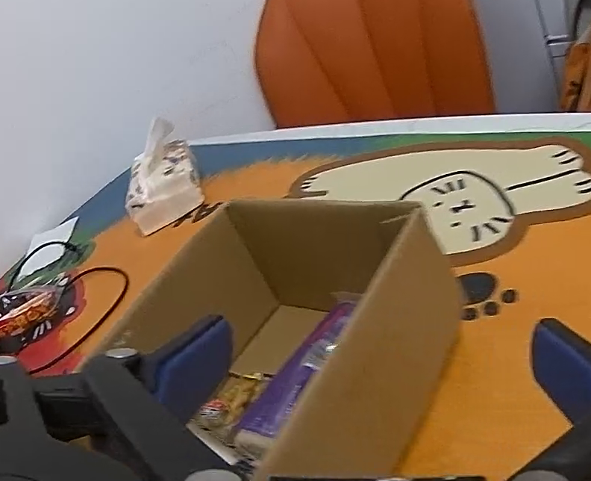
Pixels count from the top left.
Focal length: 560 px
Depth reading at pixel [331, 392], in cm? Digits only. 22.4
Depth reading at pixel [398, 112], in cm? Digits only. 114.1
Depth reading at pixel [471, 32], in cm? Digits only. 94.2
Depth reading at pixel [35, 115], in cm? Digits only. 83.5
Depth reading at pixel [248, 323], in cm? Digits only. 39.9
